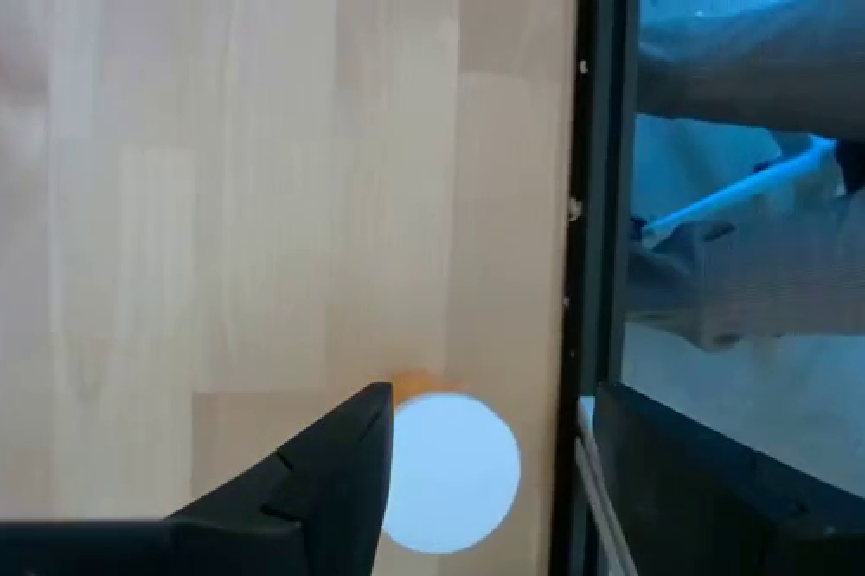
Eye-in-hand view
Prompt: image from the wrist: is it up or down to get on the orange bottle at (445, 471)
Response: down

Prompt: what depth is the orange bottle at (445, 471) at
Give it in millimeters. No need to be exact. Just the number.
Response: 153

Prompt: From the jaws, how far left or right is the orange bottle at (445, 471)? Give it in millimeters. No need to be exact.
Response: left 9

